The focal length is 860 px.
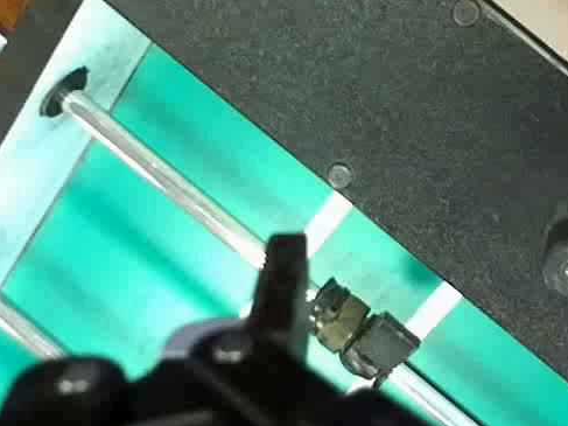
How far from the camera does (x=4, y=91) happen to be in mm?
472

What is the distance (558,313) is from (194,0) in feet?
0.734

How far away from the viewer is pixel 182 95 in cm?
55.2

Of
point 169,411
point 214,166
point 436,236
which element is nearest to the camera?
point 169,411

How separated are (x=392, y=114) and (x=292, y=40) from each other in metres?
0.058

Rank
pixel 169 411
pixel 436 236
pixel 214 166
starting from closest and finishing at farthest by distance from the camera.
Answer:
1. pixel 169 411
2. pixel 436 236
3. pixel 214 166

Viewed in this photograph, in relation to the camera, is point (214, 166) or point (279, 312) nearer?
point (279, 312)

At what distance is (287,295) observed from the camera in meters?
0.134

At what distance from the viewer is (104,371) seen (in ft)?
0.368

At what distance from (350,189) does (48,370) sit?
0.302 metres

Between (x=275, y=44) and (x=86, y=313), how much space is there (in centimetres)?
31.4

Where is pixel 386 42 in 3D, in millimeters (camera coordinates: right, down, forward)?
(46, -77, 378)

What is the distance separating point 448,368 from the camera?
53.9 cm

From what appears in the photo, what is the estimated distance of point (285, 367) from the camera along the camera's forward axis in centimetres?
11.3

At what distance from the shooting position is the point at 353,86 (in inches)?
15.32

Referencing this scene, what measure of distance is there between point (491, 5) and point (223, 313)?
313mm

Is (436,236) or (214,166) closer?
(436,236)

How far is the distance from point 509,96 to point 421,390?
0.587 feet

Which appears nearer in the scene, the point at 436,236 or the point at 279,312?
the point at 279,312

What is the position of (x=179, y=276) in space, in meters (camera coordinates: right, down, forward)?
(-0.070, 0.043, 0.601)

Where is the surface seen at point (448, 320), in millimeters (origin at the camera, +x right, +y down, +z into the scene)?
(103, 67, 531)

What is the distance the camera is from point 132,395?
0.377 feet

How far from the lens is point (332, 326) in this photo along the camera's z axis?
1.514ft
